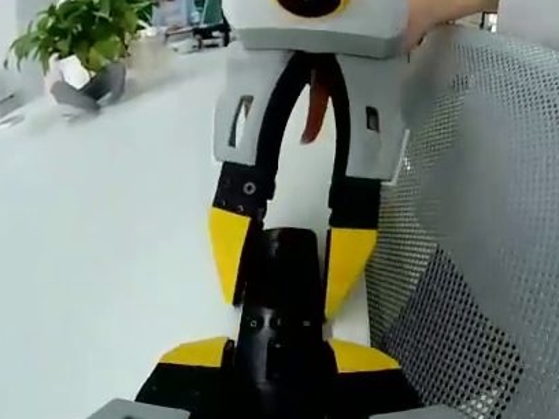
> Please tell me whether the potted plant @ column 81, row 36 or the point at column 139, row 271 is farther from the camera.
The potted plant @ column 81, row 36.
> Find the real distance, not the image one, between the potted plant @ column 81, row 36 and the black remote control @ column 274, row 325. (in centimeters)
Looks like 66.0 centimeters.
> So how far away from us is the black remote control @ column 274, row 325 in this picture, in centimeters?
Its depth is about 11.6 centimeters.
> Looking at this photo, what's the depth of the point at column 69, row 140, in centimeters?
Looks like 35.5 centimeters.
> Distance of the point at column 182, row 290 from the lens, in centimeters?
15.5 centimeters from the camera.
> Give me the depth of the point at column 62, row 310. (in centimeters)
Approximately 13.3 centimeters.
